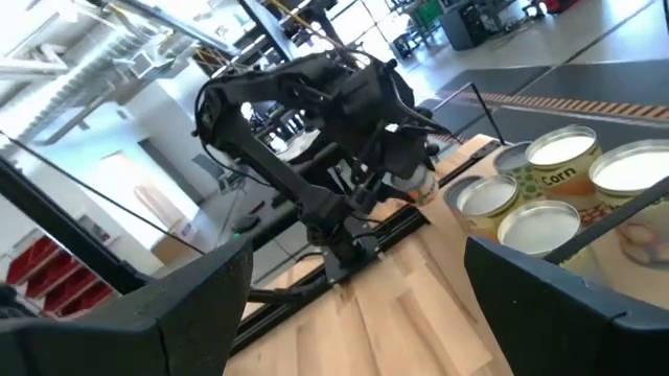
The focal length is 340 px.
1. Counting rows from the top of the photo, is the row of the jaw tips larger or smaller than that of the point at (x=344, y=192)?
Larger
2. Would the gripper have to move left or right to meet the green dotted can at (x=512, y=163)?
right
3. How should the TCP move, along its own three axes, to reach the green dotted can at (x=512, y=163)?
Right: 9.5in; down: 2.9in; forward: 14.1in
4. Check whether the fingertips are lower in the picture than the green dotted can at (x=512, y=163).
Yes
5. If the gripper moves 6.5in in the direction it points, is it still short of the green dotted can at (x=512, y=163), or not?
Yes
